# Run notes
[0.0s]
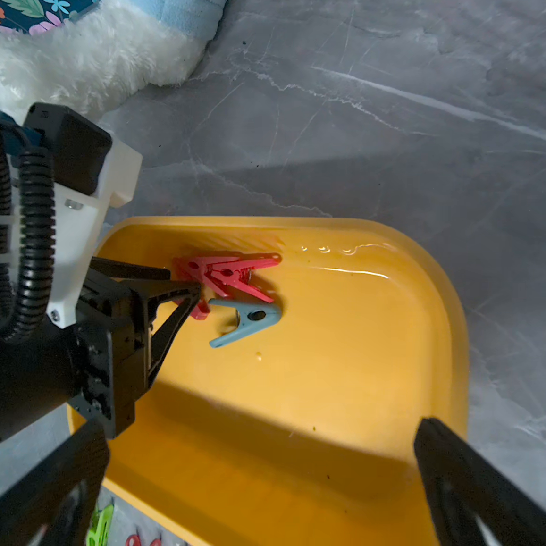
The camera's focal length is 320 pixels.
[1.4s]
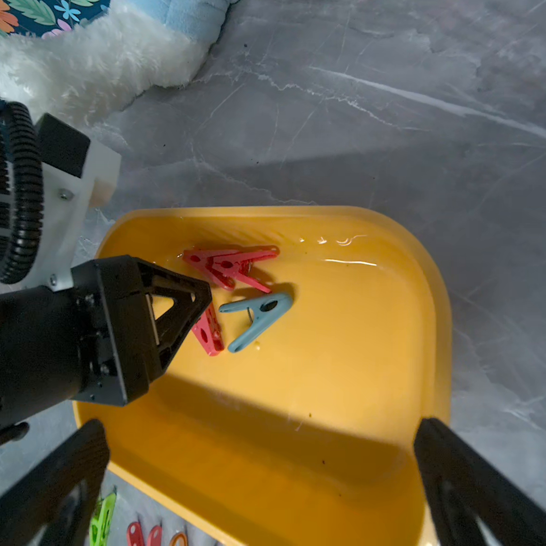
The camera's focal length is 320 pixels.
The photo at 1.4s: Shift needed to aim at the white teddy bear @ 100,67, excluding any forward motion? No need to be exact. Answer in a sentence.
The lateral and vertical move bringing the gripper in line with the white teddy bear @ 100,67 is 12 cm left and 10 cm up.

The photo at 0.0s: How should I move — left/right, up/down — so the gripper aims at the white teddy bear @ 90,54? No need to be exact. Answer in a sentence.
For the TCP to aim directly at the white teddy bear @ 90,54, the required in-plane correction is 12 cm left and 11 cm up.

